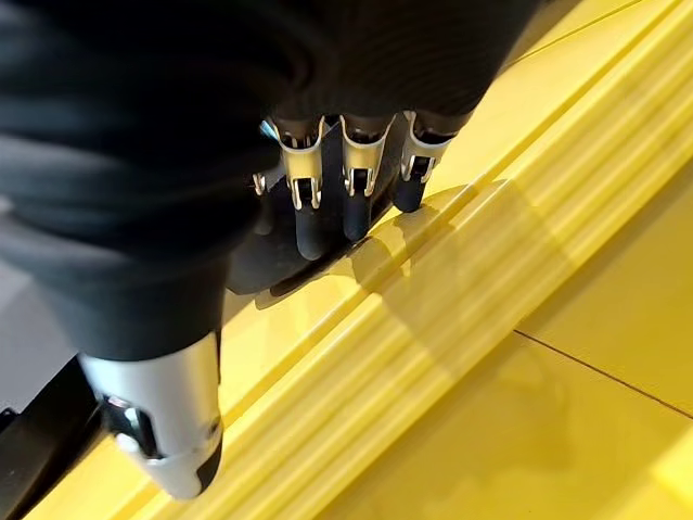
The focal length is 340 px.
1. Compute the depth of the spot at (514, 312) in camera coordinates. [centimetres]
13 cm, roughly.
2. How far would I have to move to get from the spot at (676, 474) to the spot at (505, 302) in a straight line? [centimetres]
About 32 cm apart.
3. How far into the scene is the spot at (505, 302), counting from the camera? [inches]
Depth: 5 in.
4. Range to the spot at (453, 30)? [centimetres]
Its depth is about 7 cm.
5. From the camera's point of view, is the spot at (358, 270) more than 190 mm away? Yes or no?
No.
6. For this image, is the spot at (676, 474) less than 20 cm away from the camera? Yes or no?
No.
